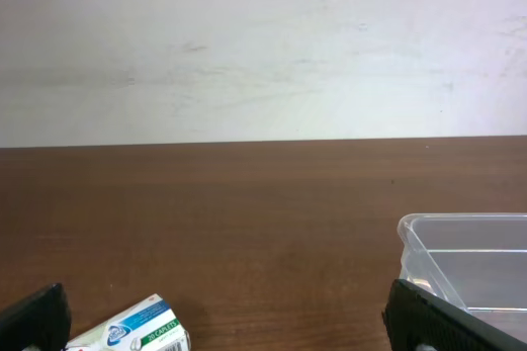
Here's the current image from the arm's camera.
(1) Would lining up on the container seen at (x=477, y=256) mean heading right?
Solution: yes
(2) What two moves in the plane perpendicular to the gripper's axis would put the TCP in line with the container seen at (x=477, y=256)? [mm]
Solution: 201 mm to the right, then 97 mm down.
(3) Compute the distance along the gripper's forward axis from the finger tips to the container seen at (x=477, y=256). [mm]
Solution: 140 mm.
